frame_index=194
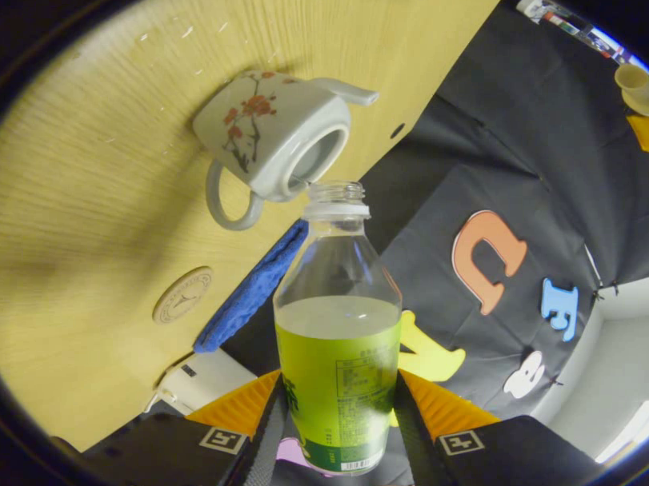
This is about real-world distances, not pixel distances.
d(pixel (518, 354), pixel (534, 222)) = 605 mm
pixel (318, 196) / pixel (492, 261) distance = 843 mm
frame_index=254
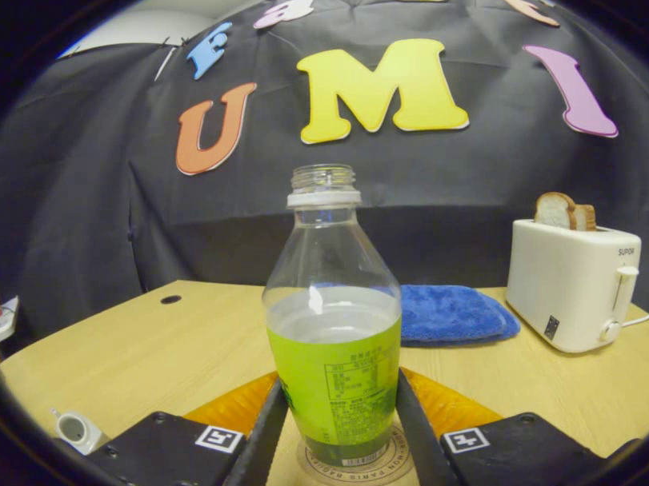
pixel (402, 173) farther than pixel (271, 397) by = 357 mm
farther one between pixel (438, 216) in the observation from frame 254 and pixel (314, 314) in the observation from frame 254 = pixel (438, 216) in the observation from frame 254
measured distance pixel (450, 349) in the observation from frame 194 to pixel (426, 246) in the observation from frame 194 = 380 mm
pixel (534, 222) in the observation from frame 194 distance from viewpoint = 764 mm
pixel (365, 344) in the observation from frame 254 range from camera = 84 mm
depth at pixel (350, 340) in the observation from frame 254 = 84 mm
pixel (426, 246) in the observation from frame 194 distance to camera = 700 mm
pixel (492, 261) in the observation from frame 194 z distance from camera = 728 mm
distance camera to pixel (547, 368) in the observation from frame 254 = 167 mm
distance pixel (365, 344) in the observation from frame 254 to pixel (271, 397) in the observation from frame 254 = 58 mm
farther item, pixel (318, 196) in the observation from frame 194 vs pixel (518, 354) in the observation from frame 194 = pixel (518, 354) in the observation from frame 194
